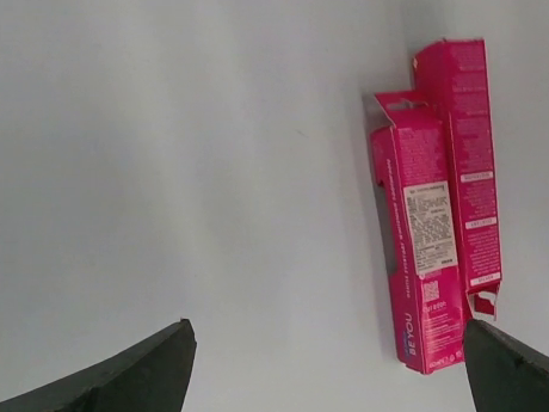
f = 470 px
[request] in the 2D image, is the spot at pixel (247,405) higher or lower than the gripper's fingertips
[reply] In the 2D image, the spot at pixel (247,405) appears lower than the gripper's fingertips.
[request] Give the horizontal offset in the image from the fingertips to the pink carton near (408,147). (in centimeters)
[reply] Should be 4.8 centimeters to the right.
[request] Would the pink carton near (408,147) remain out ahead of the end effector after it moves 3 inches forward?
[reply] yes
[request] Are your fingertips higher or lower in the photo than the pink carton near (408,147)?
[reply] In the photo, the fingertips appear lower than the pink carton near (408,147).
